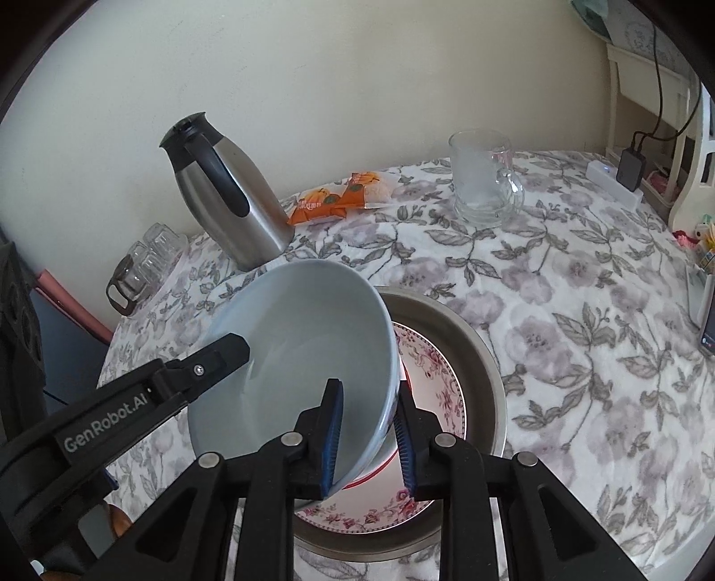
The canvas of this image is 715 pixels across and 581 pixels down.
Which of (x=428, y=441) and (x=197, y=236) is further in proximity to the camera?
(x=197, y=236)

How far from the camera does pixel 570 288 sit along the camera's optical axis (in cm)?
24.7

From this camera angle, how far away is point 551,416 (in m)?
0.195

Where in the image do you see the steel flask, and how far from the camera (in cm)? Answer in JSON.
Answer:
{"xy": [224, 197], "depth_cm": 28.6}

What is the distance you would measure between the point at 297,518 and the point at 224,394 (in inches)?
5.01

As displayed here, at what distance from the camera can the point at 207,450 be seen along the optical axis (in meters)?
0.105

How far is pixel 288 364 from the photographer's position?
0.461ft

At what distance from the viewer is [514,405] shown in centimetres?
21.3

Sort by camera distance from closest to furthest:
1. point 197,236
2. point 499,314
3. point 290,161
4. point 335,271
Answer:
point 335,271, point 499,314, point 290,161, point 197,236

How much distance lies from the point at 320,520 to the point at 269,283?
0.179 meters

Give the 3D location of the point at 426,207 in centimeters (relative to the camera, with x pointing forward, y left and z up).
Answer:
(37.5, -9.5, 15.8)

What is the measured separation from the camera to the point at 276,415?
134mm

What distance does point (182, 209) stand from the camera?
1.888 ft

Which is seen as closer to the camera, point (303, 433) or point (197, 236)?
point (303, 433)

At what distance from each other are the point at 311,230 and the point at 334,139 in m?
0.213

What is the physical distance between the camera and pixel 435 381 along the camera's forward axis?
0.694 feet

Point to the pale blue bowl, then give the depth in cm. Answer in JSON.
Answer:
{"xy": [300, 353], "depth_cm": 14.0}

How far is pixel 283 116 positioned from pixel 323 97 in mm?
88

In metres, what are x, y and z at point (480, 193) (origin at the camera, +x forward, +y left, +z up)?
(0.296, -0.146, 0.152)
